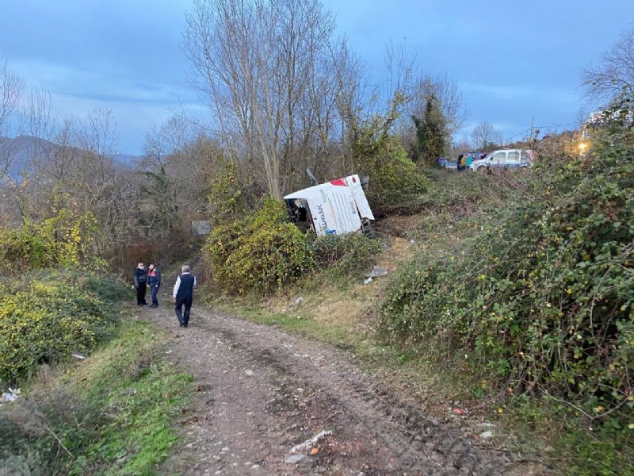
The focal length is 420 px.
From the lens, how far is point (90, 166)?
25750 mm

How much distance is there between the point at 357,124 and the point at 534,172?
12.9 meters

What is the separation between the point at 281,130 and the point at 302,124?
1.07 metres

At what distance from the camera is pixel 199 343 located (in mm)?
8492

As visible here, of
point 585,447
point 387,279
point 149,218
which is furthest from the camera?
point 149,218

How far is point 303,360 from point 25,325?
24.0 ft

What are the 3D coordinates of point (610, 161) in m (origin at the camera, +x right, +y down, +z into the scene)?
(3.18, -0.83, 4.50)

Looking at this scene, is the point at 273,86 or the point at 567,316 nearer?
the point at 567,316

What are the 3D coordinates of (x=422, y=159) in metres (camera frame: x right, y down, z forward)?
(6.75, -4.98, 26.50)

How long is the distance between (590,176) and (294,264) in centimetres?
918

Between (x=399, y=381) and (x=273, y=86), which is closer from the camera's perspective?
(x=399, y=381)

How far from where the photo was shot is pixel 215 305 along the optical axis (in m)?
14.0

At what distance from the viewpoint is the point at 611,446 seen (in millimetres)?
3484

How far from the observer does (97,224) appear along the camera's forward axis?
20.5 meters

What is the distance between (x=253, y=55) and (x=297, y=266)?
28.4 ft

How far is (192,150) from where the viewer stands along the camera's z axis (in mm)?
30812

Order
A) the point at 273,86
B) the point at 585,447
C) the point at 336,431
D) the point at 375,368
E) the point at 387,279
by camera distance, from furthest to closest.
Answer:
the point at 273,86 → the point at 387,279 → the point at 375,368 → the point at 336,431 → the point at 585,447

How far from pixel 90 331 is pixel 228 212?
7256 mm

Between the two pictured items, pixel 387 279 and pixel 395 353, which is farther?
pixel 387 279

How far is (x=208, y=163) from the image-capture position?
21.9m

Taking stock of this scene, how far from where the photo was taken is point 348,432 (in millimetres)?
4309

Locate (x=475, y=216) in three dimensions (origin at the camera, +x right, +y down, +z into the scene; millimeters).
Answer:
(2557, -340, 6719)

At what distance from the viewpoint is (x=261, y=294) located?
13227 mm
